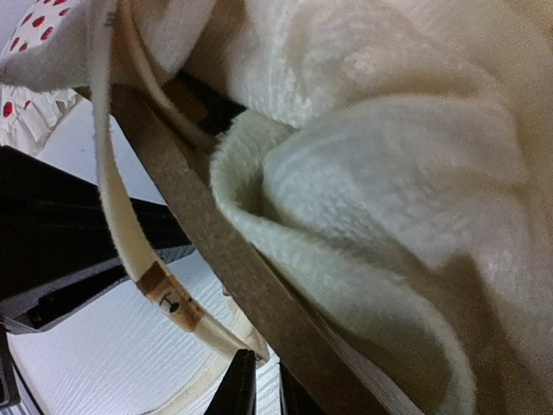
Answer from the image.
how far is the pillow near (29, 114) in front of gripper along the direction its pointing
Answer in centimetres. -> 16.3 cm from the fingertips.
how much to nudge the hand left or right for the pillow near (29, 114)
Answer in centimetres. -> Approximately 22.1 cm left.
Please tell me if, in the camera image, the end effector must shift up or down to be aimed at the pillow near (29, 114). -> Go up.
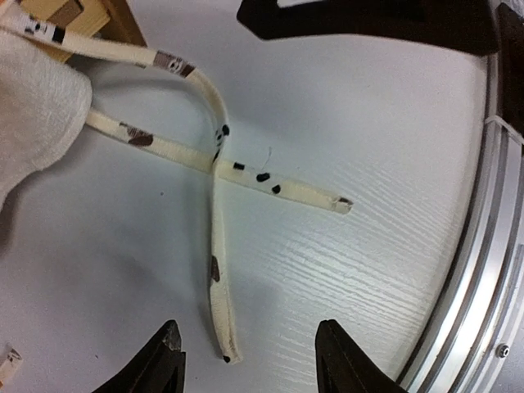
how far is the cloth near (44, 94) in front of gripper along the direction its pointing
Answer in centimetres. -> 5.2 cm from the fingertips.
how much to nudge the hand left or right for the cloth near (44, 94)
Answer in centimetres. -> Approximately 10.2 cm left.
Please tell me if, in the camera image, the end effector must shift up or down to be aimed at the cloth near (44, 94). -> Go up.
